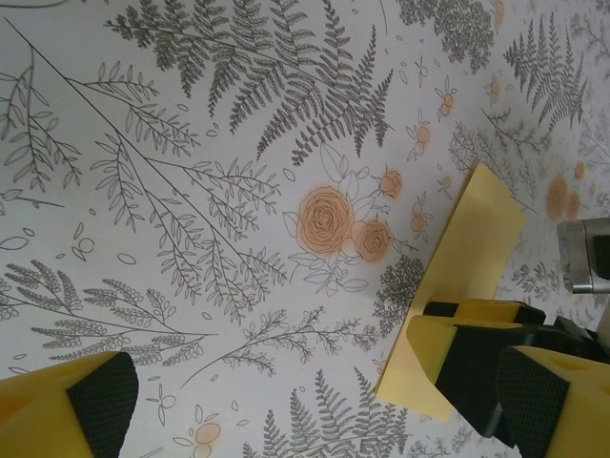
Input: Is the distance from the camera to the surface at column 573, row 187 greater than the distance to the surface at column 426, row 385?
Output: yes
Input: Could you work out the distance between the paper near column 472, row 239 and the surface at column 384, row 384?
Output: approx. 135 mm
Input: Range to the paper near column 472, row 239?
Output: approx. 302 mm
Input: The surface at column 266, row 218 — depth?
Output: approx. 197 mm
